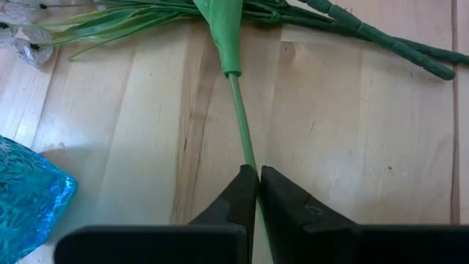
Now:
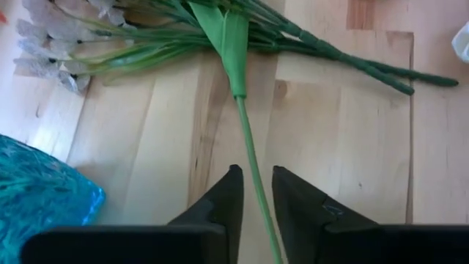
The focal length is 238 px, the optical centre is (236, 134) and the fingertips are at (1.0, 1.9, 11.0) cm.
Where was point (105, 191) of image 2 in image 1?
[77, 180]
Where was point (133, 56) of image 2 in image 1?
[104, 23]
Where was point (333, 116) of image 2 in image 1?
[352, 97]
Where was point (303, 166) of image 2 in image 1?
[316, 145]
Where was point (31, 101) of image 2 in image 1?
out of view
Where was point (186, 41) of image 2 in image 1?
[167, 7]
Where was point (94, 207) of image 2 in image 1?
[62, 200]
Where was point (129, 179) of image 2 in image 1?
[105, 165]
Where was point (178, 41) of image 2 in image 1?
[157, 7]
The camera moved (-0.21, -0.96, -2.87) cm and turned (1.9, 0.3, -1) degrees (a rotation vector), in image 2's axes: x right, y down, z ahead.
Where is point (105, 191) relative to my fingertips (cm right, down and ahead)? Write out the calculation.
Match in image 1: (77, 180)
Lens distortion: small
With the camera's turn undone = (77, 180) rotated by (-1.9, -0.3, 1) degrees = (73, 186)
Disparity in x = 73 − 105 = -32 px
Pixels from centre = 73 − 236 = -163 px
Depth = (focal length × move right − pixels from centre × move ahead) ÷ disparity = (238 × (-0.21) − (-163) × (-2.87)) ÷ (-32) = (-49.98 − 467.81) ÷ (-32) = -517.79 ÷ (-32) = 16.2 cm
Right of the camera = (x − centre x) × depth ÷ focal length = (105 − 236) × 16.2 ÷ 238 = -8.9 cm
Down from the camera = (y − centre y) × depth ÷ focal length = (191 − 134) × 16.2 ÷ 238 = 3.9 cm
Offset = (right, down, depth) − fingertips = (-8.9, 3.9, 16.2) − (1.0, 1.9, 11.0) = (-9.9, 2.0, 5.2) cm
If I closed now, would that point be between the fingertips? no
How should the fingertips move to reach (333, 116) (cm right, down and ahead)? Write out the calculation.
Match in image 1: (352, 97)
Lens distortion: small
With the camera's turn undone = (352, 97) rotated by (-1.9, -0.3, 1) degrees = (351, 107)
Disparity in x = 351 − 333 = 18 px
Pixels from centre = 351 − 236 = 115 px
Depth = (focal length × move right − pixels from centre × move ahead) ÷ disparity = (238 × (-0.21) − 115 × (-2.87)) ÷ 18 = (-49.98 − (-330.05)) ÷ 18 = 280.07 ÷ 18 = 15.6 cm
Right of the camera = (x − centre x) × depth ÷ focal length = (333 − 236) × 15.6 ÷ 238 = 6.4 cm
Down from the camera = (y − centre y) × depth ÷ focal length = (116 − 134) × 15.6 ÷ 238 = -1.2 cm
Offset = (right, down, depth) − fingertips = (6.4, -1.2, 15.6) − (1.0, 1.9, 11.0) = (5.4, -3.1, 4.6) cm
If I closed now, would that point be between the fingertips? no
